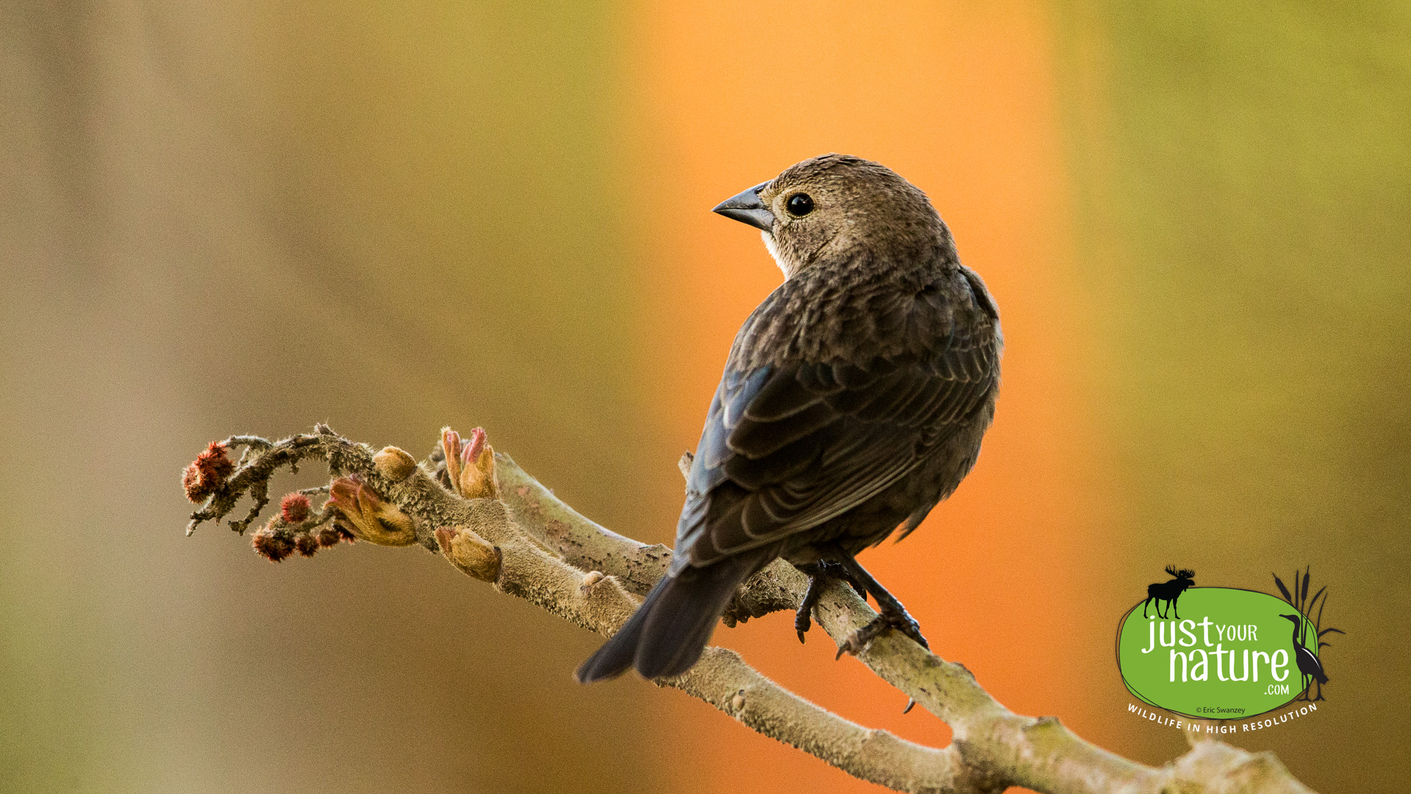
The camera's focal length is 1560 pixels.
With the gripper opened to 20 cm, will the brown bird @ (827,409) fit between the fingers? (yes/no) -> yes
Camera distance of the brown bird @ (827,409)? A rough figure will do. -> 45 cm
